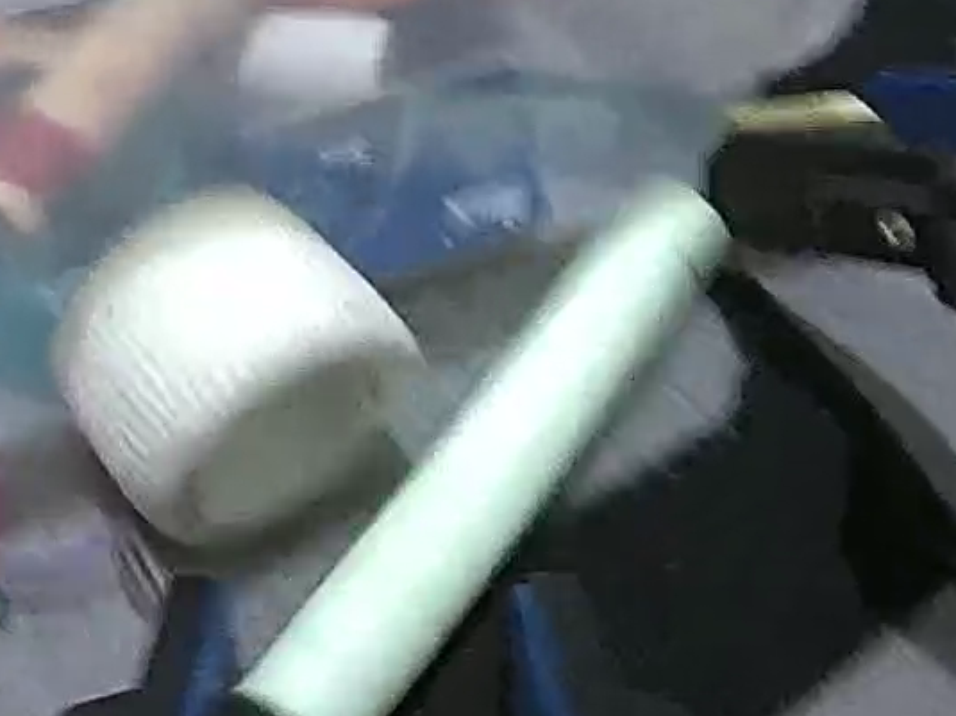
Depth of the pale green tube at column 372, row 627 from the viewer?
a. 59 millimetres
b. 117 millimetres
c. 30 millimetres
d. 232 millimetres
b
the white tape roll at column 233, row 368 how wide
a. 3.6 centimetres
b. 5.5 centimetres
a
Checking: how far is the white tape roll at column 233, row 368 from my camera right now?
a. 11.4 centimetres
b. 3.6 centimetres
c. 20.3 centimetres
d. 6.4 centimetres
a
